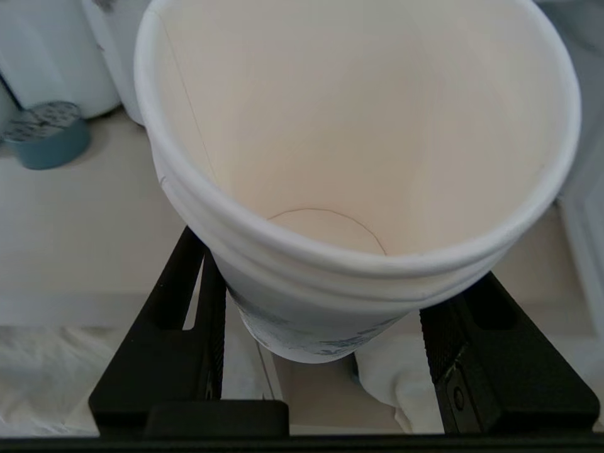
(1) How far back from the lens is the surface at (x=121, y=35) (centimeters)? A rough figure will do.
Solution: approx. 55 centimeters
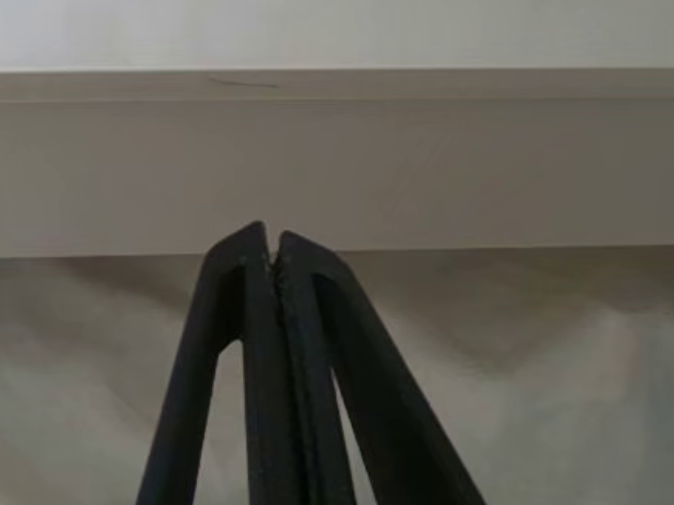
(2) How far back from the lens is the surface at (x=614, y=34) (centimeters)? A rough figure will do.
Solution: approx. 45 centimeters
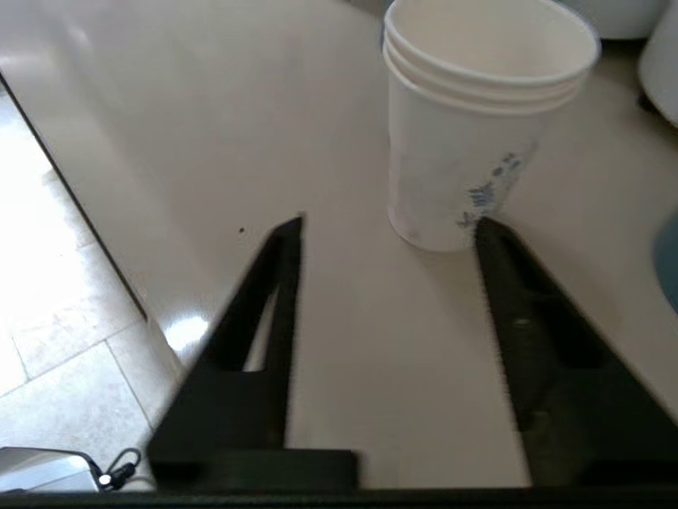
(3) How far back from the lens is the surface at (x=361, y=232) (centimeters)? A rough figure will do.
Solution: approx. 24 centimeters
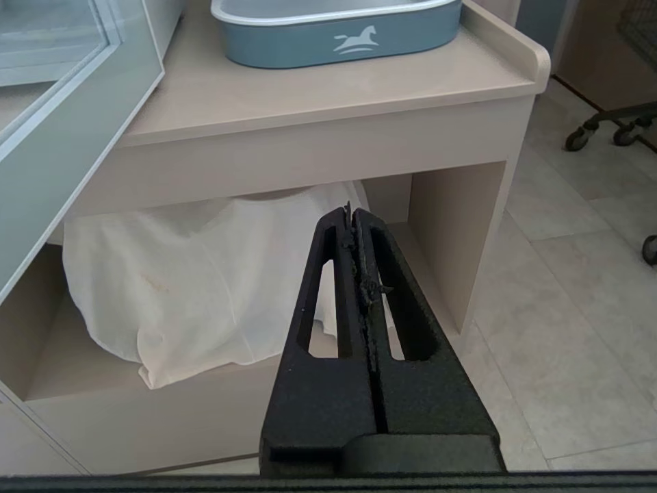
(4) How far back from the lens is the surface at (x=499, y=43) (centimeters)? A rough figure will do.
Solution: approx. 56 centimeters
